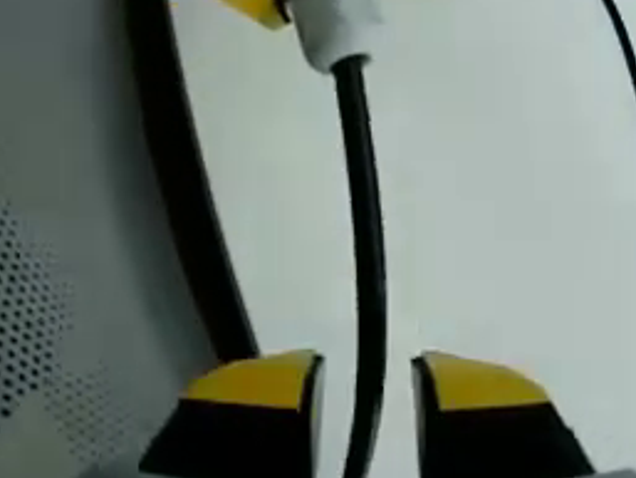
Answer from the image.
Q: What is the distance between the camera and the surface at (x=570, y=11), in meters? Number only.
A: 0.293
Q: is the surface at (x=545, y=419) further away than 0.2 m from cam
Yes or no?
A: No
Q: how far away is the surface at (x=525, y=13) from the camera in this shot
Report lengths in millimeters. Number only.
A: 280
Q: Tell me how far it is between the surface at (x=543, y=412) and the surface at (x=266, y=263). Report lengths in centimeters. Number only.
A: 15.4
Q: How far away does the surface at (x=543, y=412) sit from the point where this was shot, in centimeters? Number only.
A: 7.9
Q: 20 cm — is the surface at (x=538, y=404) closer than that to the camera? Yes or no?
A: Yes
